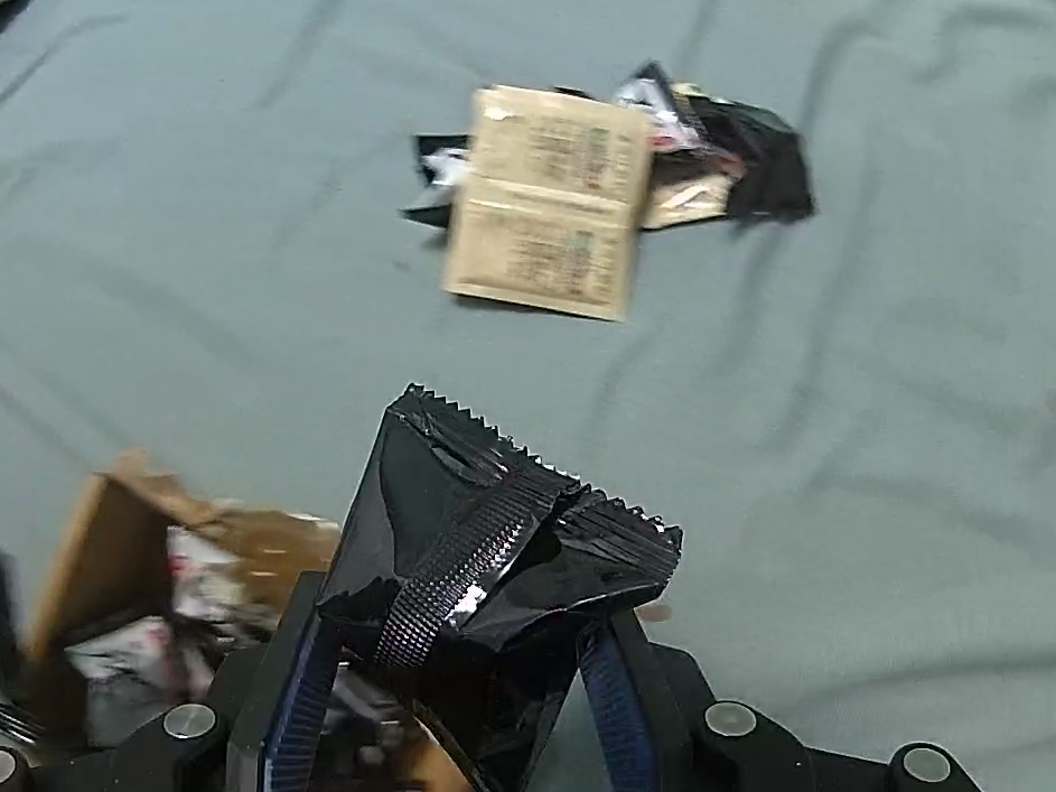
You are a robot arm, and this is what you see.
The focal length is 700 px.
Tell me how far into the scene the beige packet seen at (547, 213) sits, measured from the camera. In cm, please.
28cm
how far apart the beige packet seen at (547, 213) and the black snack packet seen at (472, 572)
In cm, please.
22cm
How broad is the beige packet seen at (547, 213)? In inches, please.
3in
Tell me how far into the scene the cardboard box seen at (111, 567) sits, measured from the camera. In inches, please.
10in
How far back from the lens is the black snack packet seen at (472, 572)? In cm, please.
9cm
